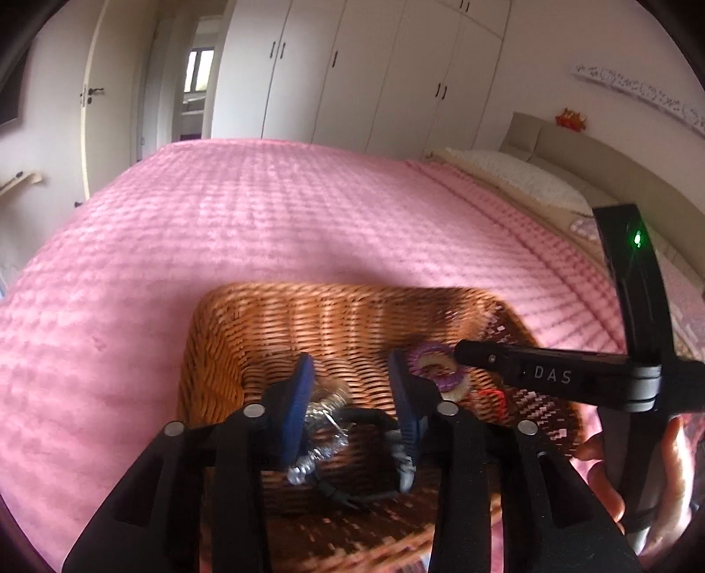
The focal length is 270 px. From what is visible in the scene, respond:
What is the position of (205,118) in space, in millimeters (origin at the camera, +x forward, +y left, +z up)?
(1657, 1215, 1428)

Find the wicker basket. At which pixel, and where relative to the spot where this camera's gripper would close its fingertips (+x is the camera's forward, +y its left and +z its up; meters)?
(220,352), offset (0.034, 0.089, -0.006)

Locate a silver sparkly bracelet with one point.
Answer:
(322, 422)

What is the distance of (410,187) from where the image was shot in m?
0.784

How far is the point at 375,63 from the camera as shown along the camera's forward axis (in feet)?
4.510

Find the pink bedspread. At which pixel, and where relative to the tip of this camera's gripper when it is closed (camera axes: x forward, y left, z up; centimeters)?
(264,212), offset (28.8, 14.5, 16.6)

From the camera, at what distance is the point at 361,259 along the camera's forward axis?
0.370 metres

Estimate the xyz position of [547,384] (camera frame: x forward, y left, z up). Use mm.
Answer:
(94, -89, -42)

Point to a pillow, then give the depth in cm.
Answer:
[506, 174], 96.5 cm

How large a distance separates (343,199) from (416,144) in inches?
67.82

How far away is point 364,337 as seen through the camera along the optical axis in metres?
0.233

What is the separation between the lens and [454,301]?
0.827 feet

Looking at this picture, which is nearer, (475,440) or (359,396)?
(475,440)

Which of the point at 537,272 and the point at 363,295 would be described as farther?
the point at 537,272

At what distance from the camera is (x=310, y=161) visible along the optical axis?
782mm

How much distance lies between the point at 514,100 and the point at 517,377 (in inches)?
93.38

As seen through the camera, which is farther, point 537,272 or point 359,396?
point 537,272

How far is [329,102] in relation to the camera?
59.53 inches

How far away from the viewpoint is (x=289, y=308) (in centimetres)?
20.4

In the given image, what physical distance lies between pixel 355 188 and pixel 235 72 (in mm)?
1459

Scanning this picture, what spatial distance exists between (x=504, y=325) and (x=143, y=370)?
0.337m
